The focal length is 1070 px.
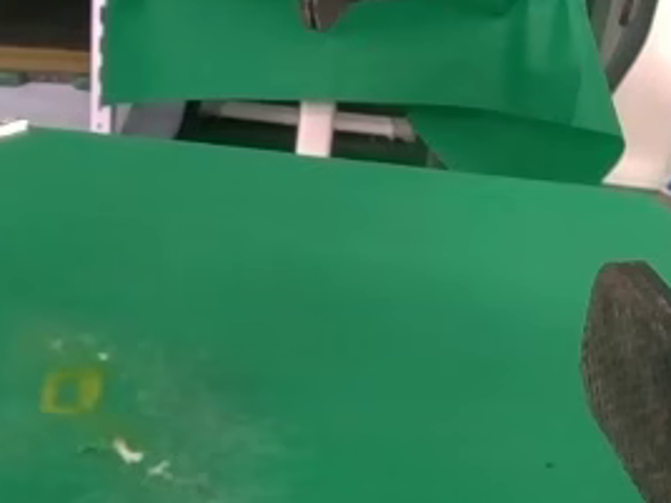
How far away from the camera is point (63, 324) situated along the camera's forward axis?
2.267 ft

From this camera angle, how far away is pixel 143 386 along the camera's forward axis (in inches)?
25.96

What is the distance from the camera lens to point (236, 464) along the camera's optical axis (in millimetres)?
625

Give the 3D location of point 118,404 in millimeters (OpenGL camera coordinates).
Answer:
(-133, -93, -641)

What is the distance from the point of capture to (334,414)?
67.9 centimetres

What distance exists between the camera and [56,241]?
762 mm

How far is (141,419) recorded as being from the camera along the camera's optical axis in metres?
0.636

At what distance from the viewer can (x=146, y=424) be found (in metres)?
0.634

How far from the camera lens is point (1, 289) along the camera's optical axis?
70.5 centimetres

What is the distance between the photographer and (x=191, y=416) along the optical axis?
0.648 meters
